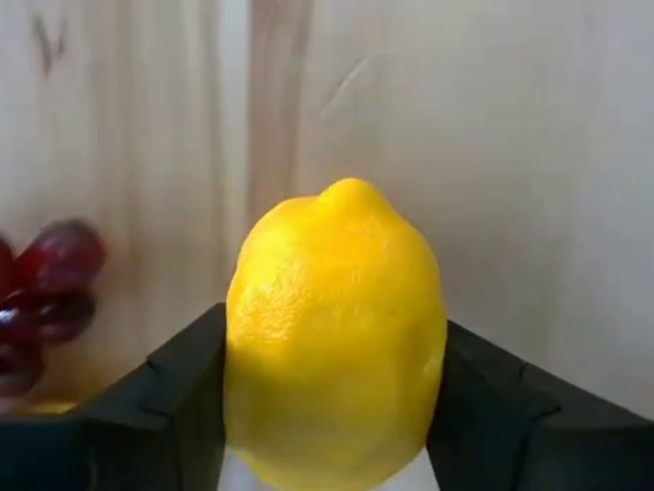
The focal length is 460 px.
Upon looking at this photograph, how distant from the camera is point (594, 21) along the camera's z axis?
0.12 metres

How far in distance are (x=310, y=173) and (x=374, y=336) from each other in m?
0.06

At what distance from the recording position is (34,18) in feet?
0.34

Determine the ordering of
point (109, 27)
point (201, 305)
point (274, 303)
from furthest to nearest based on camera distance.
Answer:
point (201, 305)
point (109, 27)
point (274, 303)

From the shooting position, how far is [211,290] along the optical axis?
12.5cm

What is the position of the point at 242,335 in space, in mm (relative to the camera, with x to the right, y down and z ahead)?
(-15, 16, 79)

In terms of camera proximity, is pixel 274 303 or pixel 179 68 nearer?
pixel 274 303

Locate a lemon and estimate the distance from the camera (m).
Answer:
(335,335), 0.076 m

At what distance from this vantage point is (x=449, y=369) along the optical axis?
0.273ft

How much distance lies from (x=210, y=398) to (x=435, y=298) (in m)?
0.04

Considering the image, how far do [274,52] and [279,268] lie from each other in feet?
0.20

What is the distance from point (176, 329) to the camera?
0.416 feet

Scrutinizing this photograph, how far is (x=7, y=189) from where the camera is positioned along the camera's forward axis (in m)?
0.11

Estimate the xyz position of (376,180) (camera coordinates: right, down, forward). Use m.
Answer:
(0.013, -0.017, 0.122)

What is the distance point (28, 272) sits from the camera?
0.312 ft

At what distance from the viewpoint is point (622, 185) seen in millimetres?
130

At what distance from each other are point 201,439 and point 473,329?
0.09 metres

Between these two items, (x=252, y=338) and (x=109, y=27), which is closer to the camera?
(x=252, y=338)
